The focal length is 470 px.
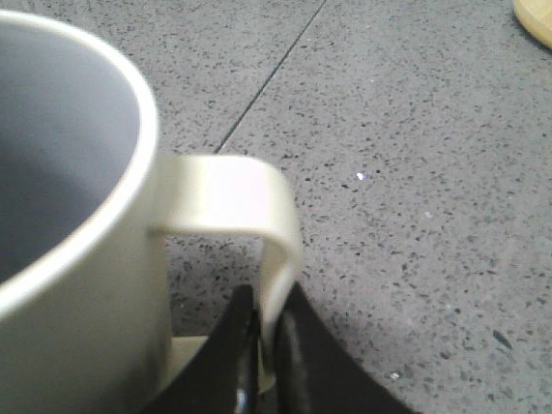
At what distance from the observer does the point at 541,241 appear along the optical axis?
17.8 cm

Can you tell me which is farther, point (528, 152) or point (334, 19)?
point (334, 19)

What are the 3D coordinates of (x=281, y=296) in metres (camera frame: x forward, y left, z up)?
(0.094, -0.001, -0.017)

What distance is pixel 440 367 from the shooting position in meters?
0.146

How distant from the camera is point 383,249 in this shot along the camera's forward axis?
0.573 feet

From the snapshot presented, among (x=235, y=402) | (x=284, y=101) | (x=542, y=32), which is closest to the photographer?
(x=235, y=402)

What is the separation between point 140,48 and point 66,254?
239 millimetres

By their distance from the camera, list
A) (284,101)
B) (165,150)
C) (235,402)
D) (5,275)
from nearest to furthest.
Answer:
1. (235,402)
2. (5,275)
3. (165,150)
4. (284,101)

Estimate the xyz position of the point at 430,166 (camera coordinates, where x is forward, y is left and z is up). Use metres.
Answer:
(0.204, -0.066, 0.017)

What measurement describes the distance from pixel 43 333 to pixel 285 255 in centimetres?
4.1

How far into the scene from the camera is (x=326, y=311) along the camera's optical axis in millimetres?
157

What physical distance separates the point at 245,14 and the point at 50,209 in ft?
0.721

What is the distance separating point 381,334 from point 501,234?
0.211ft

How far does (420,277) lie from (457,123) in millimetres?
92

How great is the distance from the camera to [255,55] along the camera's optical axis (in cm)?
26.6

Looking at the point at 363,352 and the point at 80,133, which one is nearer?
the point at 80,133

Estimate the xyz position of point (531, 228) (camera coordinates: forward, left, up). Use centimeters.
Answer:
(18.2, -9.5, -0.8)

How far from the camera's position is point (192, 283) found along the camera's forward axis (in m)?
0.163

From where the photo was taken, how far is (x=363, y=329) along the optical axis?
0.503 feet

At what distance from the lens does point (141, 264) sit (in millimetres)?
77

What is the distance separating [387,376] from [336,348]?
6.8 centimetres

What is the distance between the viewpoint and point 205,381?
0.074m

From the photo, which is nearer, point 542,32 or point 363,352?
point 363,352
